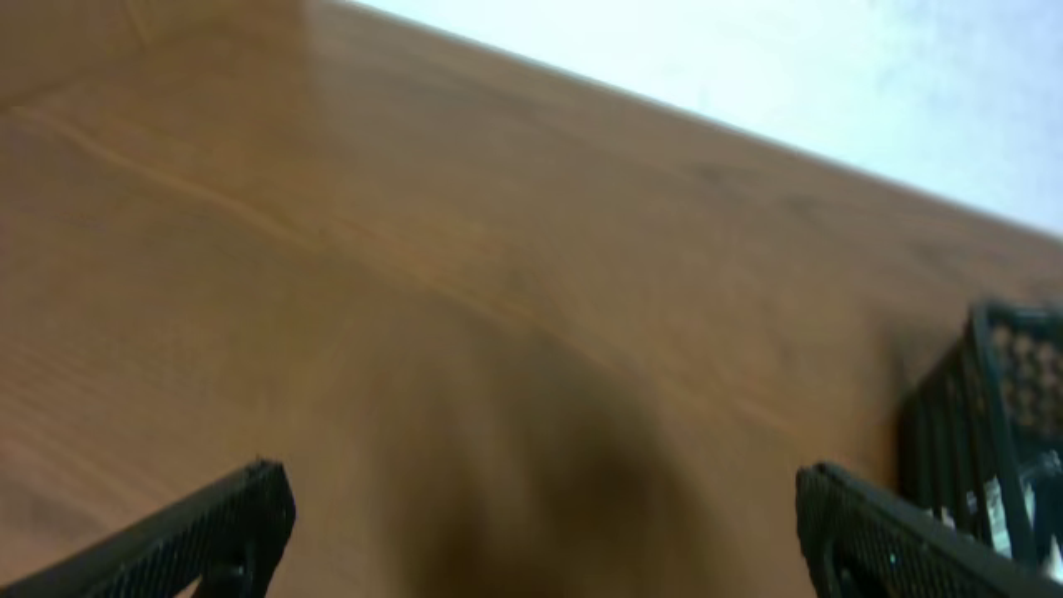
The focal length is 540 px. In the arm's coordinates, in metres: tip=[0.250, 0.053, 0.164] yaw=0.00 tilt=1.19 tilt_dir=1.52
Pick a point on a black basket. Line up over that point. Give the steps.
Black basket: pixel (997, 414)
Where the gripper would land: below the picture
Error right in the picture ≈ 0.235 m
Error up in the picture ≈ 0.091 m
Picture right, in the arm's axes = (cos(yaw), sin(yaw)) = (cos(0.00), sin(0.00)) = (1.000, 0.000)
Picture up, in the arm's axes = (-sin(yaw), cos(yaw)) = (0.000, 1.000)
Move = error right · picture right + error up · picture up = 0.235 · (1.000, 0.000) + 0.091 · (0.000, 1.000) = (0.235, 0.091) m
New position = tip + move = (0.250, 0.053) + (0.235, 0.091) = (0.485, 0.144) m
Length of the move = √(0.235² + 0.091²) = 0.252 m
Lined up to begin with (within 0.02 m)? 0.252 ≥ 0.02, so no
